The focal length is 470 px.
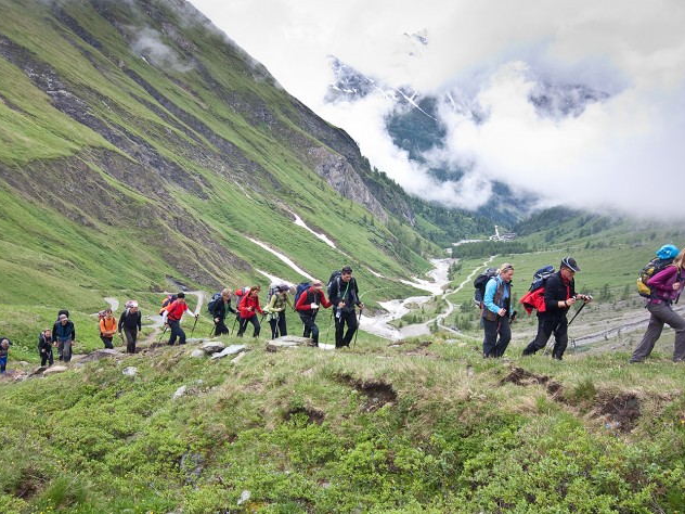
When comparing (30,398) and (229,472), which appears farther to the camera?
(30,398)

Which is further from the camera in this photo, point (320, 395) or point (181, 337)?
point (181, 337)

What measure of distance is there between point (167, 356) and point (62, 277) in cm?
6158

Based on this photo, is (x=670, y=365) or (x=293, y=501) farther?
(x=670, y=365)

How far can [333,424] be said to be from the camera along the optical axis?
12.2 m

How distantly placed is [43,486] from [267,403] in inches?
220

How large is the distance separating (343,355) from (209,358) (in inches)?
229

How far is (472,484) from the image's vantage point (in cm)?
956

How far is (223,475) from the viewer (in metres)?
11.6

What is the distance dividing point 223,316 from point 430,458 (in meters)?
18.4

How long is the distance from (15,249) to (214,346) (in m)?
65.7

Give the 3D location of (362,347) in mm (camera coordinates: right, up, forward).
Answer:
(904, -4079, 21181)

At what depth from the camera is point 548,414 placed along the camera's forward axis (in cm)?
1024

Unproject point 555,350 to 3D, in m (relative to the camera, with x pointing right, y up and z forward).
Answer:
(6.95, -3.06, 15.33)

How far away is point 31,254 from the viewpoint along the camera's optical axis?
236 ft

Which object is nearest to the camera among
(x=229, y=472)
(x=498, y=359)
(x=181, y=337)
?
(x=229, y=472)

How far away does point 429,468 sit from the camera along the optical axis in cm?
1013

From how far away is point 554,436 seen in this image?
945cm

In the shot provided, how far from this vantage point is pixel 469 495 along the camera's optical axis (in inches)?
365

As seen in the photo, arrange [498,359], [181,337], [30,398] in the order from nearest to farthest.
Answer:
[498,359]
[30,398]
[181,337]

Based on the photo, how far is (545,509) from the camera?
319 inches

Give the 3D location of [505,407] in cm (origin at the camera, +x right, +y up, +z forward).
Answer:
(371, -341, 1068)

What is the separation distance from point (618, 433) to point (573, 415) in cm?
93
